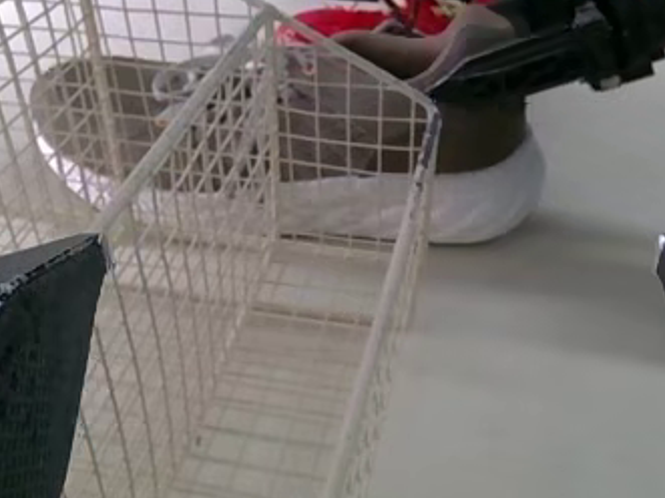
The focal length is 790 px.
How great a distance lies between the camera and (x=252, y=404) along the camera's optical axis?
311 mm

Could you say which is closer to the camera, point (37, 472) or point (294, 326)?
point (37, 472)

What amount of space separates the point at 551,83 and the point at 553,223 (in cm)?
9.3

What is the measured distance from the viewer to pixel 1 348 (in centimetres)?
7.1

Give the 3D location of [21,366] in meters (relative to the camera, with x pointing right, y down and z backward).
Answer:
(-0.030, 0.011, -0.075)

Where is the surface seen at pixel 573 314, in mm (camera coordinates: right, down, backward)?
(106, 28, -352)

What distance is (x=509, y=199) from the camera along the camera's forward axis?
14.78 inches

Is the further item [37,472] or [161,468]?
[161,468]

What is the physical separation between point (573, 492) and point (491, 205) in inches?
5.50

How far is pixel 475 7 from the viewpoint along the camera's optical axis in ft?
1.14

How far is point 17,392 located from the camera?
7.3 centimetres

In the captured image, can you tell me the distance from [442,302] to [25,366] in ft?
0.96

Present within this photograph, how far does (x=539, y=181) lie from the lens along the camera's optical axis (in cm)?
38.5

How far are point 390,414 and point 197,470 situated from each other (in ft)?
0.25

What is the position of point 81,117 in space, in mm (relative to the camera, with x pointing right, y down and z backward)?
(-113, -60, -350)

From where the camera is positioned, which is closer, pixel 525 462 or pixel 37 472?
pixel 37 472

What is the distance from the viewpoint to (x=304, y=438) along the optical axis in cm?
30.0

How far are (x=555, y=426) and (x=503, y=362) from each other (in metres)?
0.04

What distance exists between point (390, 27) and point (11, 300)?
16.00 inches

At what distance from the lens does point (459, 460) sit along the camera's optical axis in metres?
0.29

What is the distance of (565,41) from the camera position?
32.0cm
